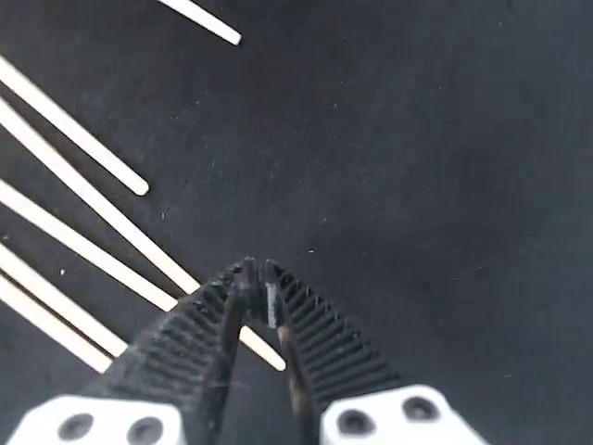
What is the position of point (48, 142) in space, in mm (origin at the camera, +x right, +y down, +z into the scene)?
(-99, -31, 159)

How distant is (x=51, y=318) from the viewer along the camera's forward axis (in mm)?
162

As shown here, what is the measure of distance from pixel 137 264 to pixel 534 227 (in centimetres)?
17.8

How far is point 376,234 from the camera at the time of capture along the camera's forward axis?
182mm

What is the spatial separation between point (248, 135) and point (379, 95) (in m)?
0.059

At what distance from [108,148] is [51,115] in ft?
0.076

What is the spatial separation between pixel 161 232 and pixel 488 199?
0.144 m

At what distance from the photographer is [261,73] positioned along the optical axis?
0.565 feet

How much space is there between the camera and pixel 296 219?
177 mm

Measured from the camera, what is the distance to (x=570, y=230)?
20.1 cm

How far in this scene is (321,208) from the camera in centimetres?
17.9

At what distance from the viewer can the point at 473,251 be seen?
0.190 m

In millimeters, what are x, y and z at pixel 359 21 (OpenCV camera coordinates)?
(22, -86, 180)

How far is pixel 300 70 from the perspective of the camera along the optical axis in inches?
6.89

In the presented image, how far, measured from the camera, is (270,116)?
0.571 ft

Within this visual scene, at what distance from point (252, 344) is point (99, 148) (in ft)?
0.335

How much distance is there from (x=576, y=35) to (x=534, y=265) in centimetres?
11.3

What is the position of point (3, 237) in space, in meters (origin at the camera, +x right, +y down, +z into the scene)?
(-0.115, 0.006, 0.157)
